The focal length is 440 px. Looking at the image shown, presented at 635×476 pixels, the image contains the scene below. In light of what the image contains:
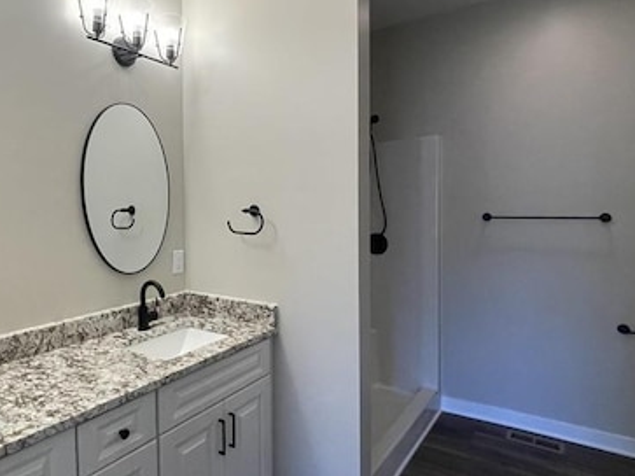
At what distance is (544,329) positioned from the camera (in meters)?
2.92

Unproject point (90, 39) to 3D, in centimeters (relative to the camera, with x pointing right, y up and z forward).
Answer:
(-96, 84, 167)

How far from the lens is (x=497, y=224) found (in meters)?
3.01

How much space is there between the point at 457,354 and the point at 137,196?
2327 millimetres

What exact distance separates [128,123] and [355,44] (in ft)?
3.43

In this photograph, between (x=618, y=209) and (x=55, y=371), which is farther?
(x=618, y=209)

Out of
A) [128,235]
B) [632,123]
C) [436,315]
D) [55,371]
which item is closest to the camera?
[55,371]

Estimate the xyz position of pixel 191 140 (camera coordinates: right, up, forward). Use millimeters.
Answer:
(-666, 507, 2169)

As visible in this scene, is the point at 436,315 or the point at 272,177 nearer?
the point at 272,177

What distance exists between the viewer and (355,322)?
1842 mm

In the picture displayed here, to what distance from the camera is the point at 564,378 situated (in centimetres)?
290

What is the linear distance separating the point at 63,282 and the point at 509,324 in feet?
8.50

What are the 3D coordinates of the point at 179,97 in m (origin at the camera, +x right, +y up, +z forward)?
(-0.73, 0.74, 2.16)

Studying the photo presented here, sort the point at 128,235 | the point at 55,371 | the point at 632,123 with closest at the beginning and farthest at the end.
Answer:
1. the point at 55,371
2. the point at 128,235
3. the point at 632,123

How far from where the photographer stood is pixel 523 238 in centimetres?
294

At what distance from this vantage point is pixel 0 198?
4.60 feet

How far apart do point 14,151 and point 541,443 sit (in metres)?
3.12

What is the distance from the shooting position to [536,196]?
289 centimetres

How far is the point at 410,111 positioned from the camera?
3.16 meters

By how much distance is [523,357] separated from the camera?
299cm

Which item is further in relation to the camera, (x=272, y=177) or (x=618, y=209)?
(x=618, y=209)

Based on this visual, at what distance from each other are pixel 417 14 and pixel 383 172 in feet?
3.51

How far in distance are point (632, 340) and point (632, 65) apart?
4.84 ft
